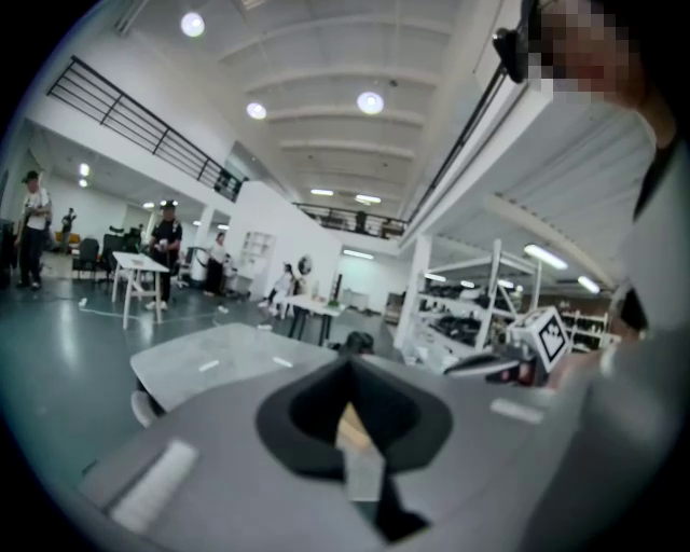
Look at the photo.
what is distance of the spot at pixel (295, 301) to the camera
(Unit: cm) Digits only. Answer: 188.7
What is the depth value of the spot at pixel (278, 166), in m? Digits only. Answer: 6.085
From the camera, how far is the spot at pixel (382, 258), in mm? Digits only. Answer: 6011
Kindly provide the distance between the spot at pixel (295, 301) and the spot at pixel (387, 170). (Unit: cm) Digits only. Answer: 675.2
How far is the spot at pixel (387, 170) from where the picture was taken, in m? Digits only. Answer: 6.035
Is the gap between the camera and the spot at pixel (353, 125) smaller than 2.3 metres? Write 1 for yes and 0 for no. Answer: 0
